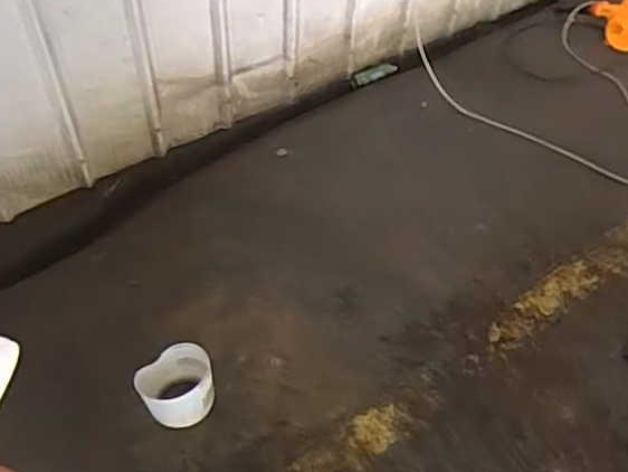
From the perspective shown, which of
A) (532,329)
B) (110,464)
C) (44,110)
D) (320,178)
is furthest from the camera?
(320,178)

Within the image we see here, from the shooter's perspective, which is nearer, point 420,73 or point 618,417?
point 618,417

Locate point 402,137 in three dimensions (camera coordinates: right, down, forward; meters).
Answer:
(0.319, -0.355, 2.257)

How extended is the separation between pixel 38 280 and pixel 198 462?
718 mm

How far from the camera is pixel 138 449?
1.519 m

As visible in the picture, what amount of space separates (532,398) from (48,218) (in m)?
1.619

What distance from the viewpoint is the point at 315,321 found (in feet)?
5.765

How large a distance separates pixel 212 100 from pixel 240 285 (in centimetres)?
78.5

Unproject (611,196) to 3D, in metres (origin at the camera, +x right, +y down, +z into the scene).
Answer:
(0.988, -0.132, 2.084)

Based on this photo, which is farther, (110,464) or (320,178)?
(320,178)

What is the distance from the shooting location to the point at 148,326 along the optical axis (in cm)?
175.4

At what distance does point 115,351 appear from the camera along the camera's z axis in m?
1.673

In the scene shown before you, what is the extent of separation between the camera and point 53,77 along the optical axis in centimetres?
189.8

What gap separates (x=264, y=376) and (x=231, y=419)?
0.140 meters

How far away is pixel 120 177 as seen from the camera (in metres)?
2.211

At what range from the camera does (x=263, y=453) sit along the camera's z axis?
1.539m

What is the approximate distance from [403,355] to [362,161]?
75.4cm

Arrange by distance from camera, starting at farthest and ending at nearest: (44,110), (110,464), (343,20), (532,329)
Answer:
(343,20) > (44,110) > (532,329) > (110,464)

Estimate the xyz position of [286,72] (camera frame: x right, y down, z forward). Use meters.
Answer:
(-0.103, -0.617, 2.370)

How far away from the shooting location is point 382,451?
4.997 ft

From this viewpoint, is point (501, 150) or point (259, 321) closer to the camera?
point (259, 321)

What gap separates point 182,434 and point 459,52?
2.017m

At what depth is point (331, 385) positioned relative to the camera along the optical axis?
1635 mm
